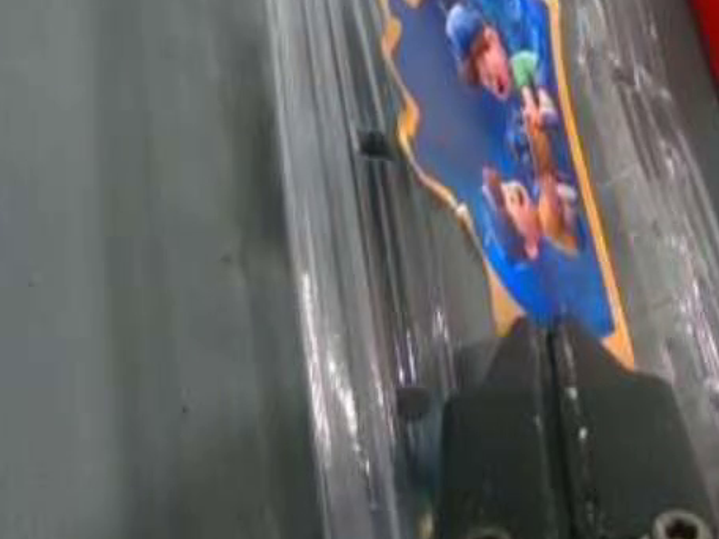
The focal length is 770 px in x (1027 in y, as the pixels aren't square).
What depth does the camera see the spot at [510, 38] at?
17.4 cm

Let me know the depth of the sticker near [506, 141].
16.5 cm

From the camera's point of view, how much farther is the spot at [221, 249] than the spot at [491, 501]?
2.8 cm

